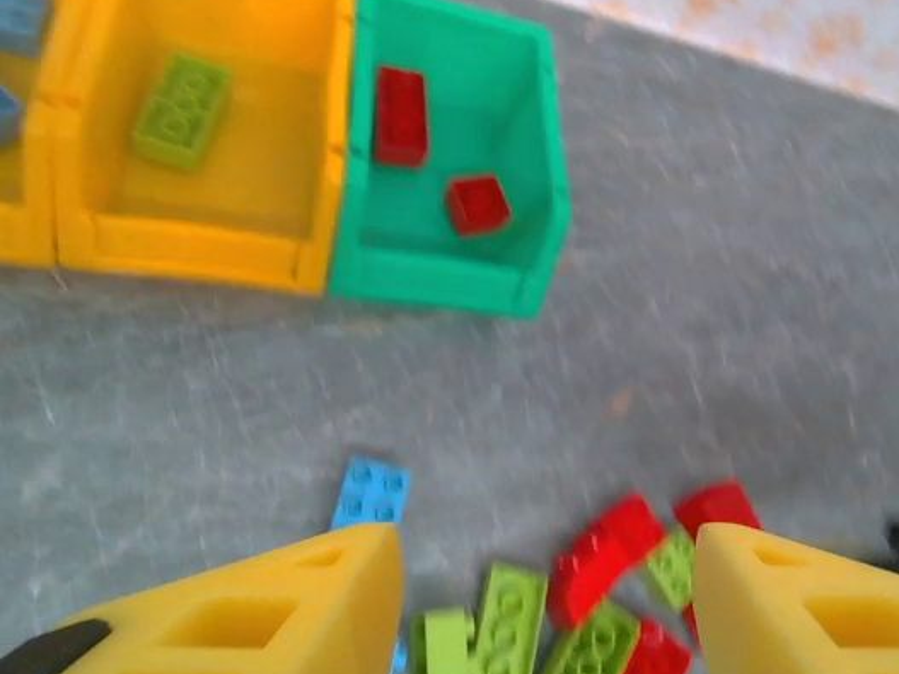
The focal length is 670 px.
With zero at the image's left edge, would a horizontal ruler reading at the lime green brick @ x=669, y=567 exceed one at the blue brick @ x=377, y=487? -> Yes.
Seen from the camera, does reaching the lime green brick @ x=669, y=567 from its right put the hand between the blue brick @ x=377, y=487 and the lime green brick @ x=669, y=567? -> No.
